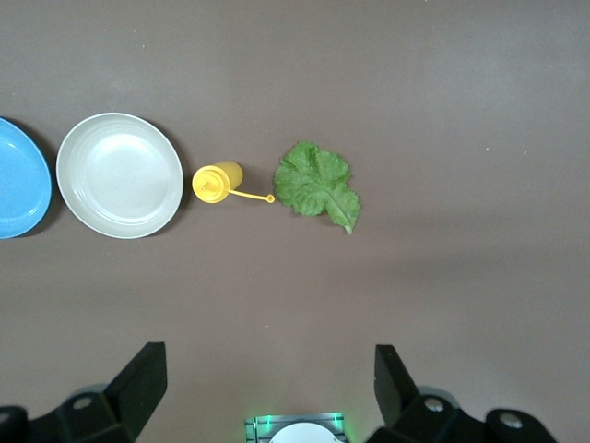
Prompt: Judging from the image, how far is the yellow squeeze bottle at pixel (x=218, y=182) from the blue plate at pixel (x=18, y=180), in meters?
Response: 0.366 metres

Prompt: From where this photo was taken, how far away is point (x=381, y=263), in meters?
Response: 0.630 metres

Prompt: Tell me the distance between point (x=381, y=263) and the green lettuce leaf at pixel (x=315, y=180). Measure in meters.
Response: 0.190 metres

Prompt: Tell me the distance from the viewpoint to the beige plate at pixel (x=121, y=176). Measure in meters.
Response: 0.579 metres

Prompt: What is the distance between the beige plate at pixel (x=121, y=176) and point (x=258, y=54), measured point to point, in meters?
Response: 0.294 metres

Prompt: Work out how far the blue plate at pixel (x=18, y=180) is from the camera's viewpoint. Measure in meters.
Response: 0.561 metres

Prompt: distance camera the yellow squeeze bottle at pixel (x=218, y=182)
Measure in meters.
Response: 0.438 metres

Prompt: The green lettuce leaf at pixel (x=315, y=180) — depth, in meters?
Response: 0.579 metres

